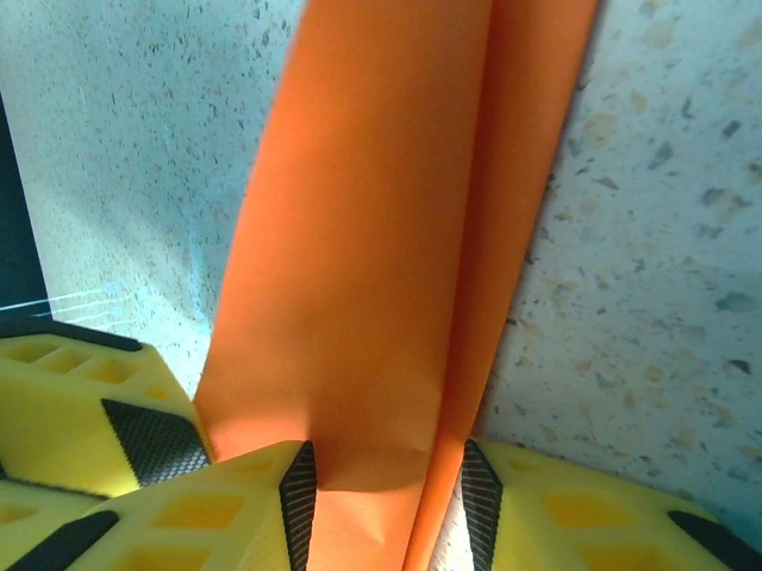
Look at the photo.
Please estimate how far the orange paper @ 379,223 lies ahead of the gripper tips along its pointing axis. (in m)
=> 0.015 meters ahead.
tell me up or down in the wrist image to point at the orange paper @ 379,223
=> Looks like up.
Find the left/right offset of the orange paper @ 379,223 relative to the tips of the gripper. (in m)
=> Close to 0.002 meters left.
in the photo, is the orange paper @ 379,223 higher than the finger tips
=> Yes.
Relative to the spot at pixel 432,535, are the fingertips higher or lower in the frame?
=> In the frame, the fingertips appear higher than the spot at pixel 432,535.
